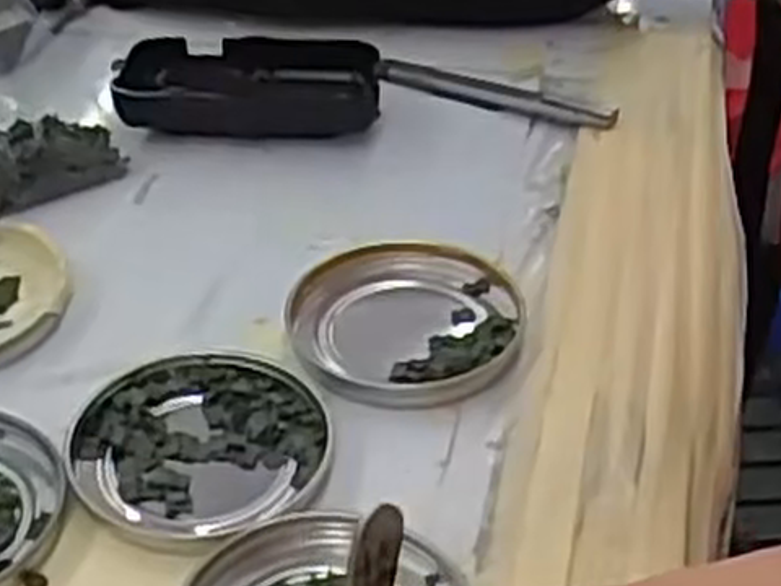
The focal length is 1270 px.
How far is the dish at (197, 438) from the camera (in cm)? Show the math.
Opposite edges: (64, 450), (332, 450)
Actual span: about 8.2 cm
Span in the image = 332 - 64 = 268 px
Distance = focal length * actual span / span in the image = 1270 * 8.2 / 268 = 38.9 cm
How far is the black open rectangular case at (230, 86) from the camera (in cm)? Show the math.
Opposite edges: (110, 86), (379, 86)
Actual span: about 11.5 cm
Span in the image = 379 - 110 = 269 px
Distance = focal length * actual span / span in the image = 1270 * 11.5 / 269 = 54.3 cm
